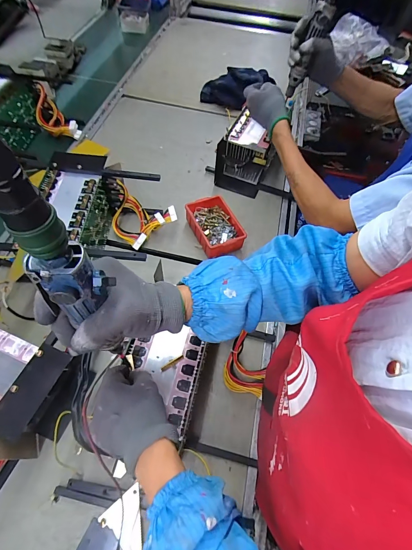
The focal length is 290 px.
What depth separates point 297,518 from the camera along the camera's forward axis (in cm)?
21.7

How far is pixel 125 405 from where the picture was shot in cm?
32.8

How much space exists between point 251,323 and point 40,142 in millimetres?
907

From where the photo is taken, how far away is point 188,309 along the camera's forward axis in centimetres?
30.3

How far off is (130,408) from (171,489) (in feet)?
0.29

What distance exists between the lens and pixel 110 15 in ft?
4.63

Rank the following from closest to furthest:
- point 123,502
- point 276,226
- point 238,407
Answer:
point 123,502, point 238,407, point 276,226

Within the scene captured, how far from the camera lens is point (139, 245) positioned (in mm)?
673

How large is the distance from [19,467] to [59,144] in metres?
0.85

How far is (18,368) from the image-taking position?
428mm

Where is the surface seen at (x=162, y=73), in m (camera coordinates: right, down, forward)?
(-0.169, -0.776, 1.120)

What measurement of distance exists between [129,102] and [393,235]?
42.37 inches

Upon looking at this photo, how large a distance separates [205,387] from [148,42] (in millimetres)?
1545

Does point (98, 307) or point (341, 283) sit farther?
point (341, 283)

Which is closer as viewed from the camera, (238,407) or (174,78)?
(238,407)

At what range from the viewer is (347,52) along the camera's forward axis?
44.31 inches

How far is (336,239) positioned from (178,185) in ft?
1.92

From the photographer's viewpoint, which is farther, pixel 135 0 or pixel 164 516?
pixel 135 0

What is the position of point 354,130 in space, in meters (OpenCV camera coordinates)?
(0.779, -0.754, 1.522)

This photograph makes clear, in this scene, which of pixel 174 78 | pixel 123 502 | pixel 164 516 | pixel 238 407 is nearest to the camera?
pixel 164 516

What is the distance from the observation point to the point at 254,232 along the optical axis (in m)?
0.73

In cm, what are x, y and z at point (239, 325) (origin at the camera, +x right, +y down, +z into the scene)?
(3.4, 5.2, 30.2)

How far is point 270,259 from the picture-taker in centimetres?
31.9
